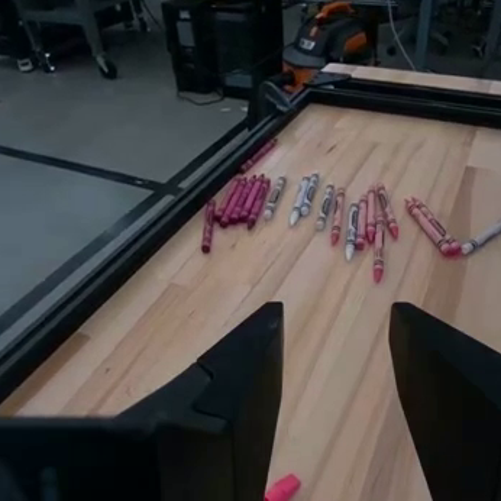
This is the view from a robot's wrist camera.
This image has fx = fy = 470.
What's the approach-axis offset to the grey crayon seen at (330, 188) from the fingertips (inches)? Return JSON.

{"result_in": 16.2}

